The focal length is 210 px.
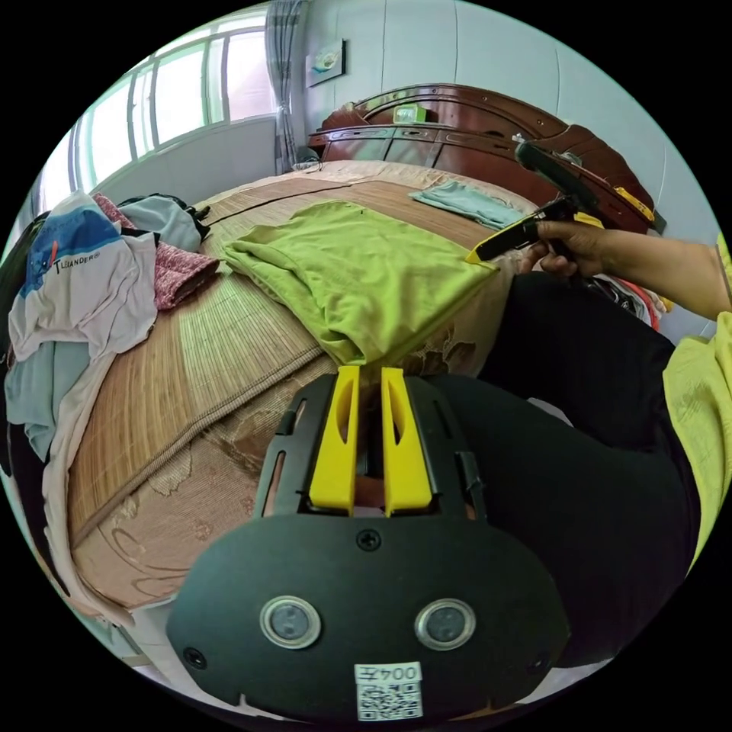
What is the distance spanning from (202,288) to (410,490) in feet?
1.608

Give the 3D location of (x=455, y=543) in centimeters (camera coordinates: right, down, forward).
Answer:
(2.4, 4.5, 4.4)

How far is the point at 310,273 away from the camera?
26.3cm

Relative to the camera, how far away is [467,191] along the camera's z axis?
2.305 ft

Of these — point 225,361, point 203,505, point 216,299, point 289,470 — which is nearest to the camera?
point 289,470

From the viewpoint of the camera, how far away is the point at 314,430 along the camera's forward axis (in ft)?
0.269

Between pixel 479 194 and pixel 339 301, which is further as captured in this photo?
pixel 479 194

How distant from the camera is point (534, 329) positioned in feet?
1.189

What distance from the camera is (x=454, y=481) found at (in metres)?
0.065

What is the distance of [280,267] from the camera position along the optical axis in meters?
0.284

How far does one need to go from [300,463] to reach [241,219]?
89.1 centimetres

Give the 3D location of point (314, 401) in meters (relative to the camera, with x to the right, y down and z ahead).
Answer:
(-0.024, 0.013, 0.096)

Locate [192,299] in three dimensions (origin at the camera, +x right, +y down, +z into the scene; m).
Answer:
(-0.336, -0.141, 0.317)

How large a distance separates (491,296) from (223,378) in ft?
1.470

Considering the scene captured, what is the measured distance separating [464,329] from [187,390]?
1.315ft

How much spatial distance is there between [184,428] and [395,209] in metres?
0.771

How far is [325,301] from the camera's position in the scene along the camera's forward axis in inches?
9.28

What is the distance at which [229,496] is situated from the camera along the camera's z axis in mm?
180

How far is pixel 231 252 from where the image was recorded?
1.063 ft

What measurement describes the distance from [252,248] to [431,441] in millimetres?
407

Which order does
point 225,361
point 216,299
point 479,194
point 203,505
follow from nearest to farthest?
point 203,505, point 225,361, point 216,299, point 479,194
